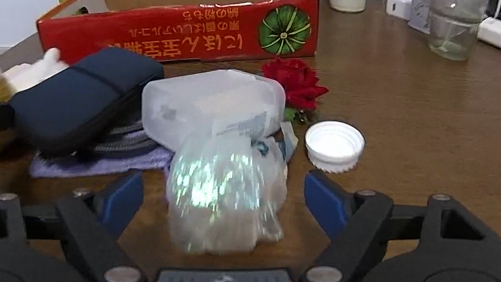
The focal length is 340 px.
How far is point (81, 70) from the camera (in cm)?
25.5
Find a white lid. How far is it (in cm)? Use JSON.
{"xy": [335, 144], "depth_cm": 22.7}
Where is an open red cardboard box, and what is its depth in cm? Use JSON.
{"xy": [178, 33], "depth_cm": 36.9}
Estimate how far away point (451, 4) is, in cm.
34.3
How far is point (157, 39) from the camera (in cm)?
37.5
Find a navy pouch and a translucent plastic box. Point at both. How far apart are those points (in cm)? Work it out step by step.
Navy pouch: at (86, 103), depth ≈ 22.8 cm
Translucent plastic box: at (210, 107), depth ≈ 21.6 cm
Gap across the image ≈ 8.8 cm
Depth gap = 22.8 - 21.6 = 1.2 cm
Distance = √(gap across the image² + depth gap²) = √(8.8² + 1.2²) = 8.9 cm
